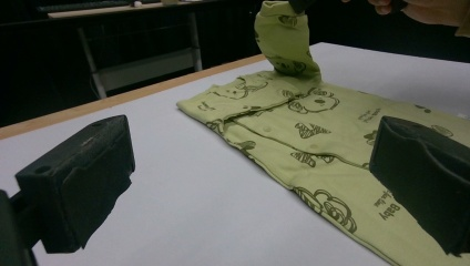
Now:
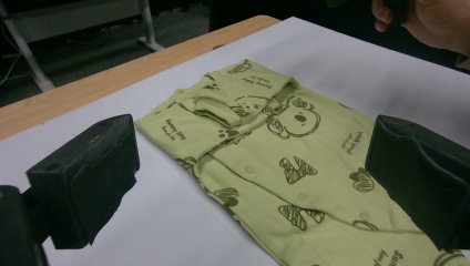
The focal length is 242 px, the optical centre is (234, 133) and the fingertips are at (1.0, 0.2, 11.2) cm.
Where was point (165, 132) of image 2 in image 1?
[199, 108]
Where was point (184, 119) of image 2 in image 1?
[216, 100]
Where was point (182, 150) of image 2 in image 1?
[211, 116]
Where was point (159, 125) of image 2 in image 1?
[195, 105]
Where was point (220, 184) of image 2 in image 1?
[240, 139]
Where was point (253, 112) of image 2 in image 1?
[275, 96]
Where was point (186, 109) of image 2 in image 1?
[219, 95]
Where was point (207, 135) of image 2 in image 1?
[233, 107]
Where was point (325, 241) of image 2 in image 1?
[332, 175]
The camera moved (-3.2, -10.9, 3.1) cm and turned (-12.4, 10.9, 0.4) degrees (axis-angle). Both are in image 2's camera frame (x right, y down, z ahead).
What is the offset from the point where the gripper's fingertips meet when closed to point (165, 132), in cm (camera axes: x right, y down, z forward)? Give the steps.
Match in image 1: (199, 108)
Lens distortion: small
Corrected for the turn = (199, 108) rotated by (12.4, -10.9, -0.4) degrees = (146, 51)
Parallax in y = 51 − 132 = -81 px
Pixels from centre = 51 − 133 = -82 px
Depth = (focal length × move down − pixels from centre × move ahead) ÷ parallax = (242 × (-10.9) − (-82) × 3.1) ÷ (-81) = (-2637.8 − (-254.2)) ÷ (-81) = -2383.6 ÷ (-81) = 29.4 cm
Right of the camera ≈ -8.6 cm
Down from the camera ≈ -0.1 cm
Offset = (right, down, depth) − fingertips = (-8.6, -0.1, 29.4) − (1.0, 0.2, 11.2) = (-9.6, -0.3, 18.2) cm
Would the fingertips close on that exact spot? no
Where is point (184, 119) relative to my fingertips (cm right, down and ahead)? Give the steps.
Match in image 1: (216, 100)
Lens distortion: small
Corrected for the turn = (216, 100) rotated by (12.4, -10.9, -0.4) degrees = (165, 42)
Parallax in y = 42 − 119 = -77 px
Pixels from centre = 42 − 133 = -91 px
Depth = (focal length × move down − pixels from centre × move ahead) ÷ parallax = (242 × (-10.9) − (-91) × 3.1) ÷ (-77) = (-2637.8 − (-282.1)) ÷ (-77) = -2355.7 ÷ (-77) = 30.6 cm
Right of the camera = (x − centre x) × depth ÷ focal length = (184 − 234) × 30.6 ÷ 242 = -6.3 cm
Down from the camera = (y − centre y) × depth ÷ focal length = (119 − 133) × 30.6 ÷ 242 = -1.8 cm
Offset = (right, down, depth) − fingertips = (-6.3, -1.8, 30.6) − (1.0, 0.2, 11.2) = (-7.3, -2.0, 19.4) cm
Would the fingertips close on that exact spot? no
